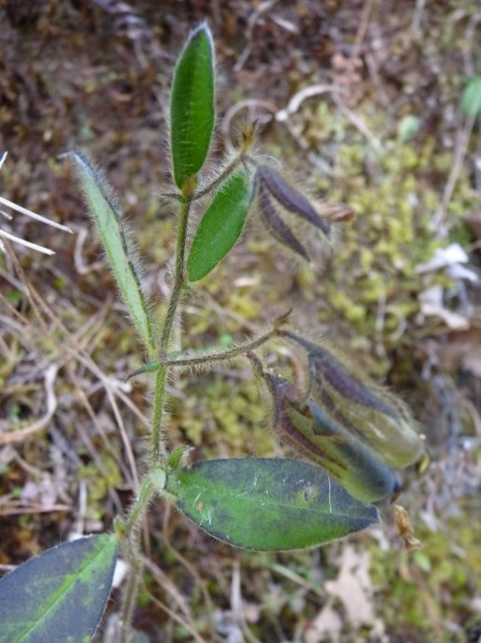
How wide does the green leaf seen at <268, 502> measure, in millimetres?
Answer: 13 millimetres
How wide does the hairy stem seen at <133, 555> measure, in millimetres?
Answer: 2 millimetres
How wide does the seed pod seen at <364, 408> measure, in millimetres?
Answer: 9 millimetres
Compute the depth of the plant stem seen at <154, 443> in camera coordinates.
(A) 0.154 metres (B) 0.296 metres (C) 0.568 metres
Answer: A
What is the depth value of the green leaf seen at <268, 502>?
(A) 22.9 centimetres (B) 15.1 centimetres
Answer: B
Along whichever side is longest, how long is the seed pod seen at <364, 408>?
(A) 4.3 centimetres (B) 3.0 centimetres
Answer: B
